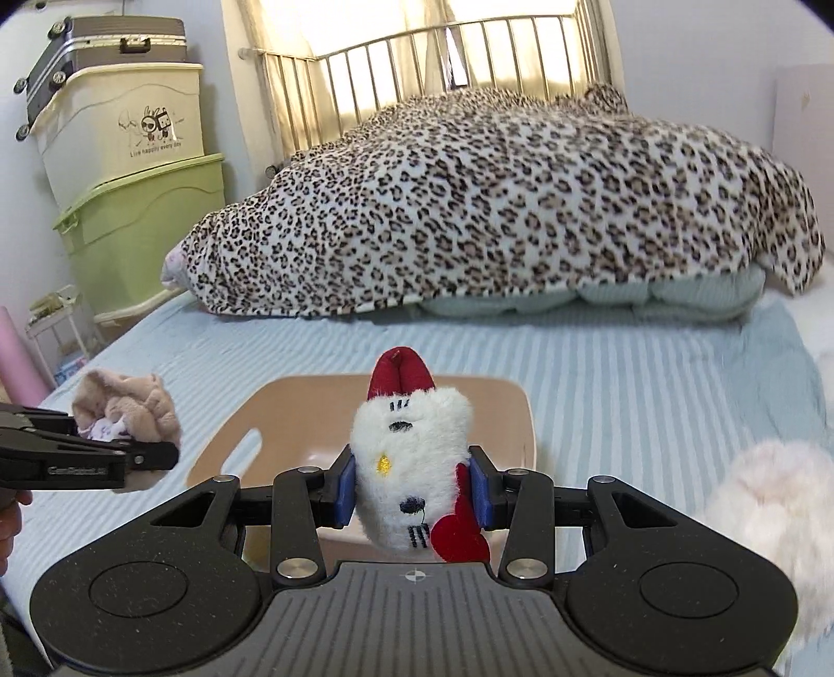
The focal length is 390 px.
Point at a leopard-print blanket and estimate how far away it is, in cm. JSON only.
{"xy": [462, 191], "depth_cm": 59.4}
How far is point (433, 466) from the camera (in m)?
0.12
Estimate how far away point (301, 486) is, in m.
0.09
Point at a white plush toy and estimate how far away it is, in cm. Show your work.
Pixel: (409, 445)
Edges: (356, 465), (468, 451)
Size in the image = √((468 - 356)² + (465 - 451)²) = 113 px
Physical size ≈ 3.6 cm
Distance = focal length · physical size / size in the image = 390 · 3.6 / 113 = 12.4 cm
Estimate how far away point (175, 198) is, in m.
1.12
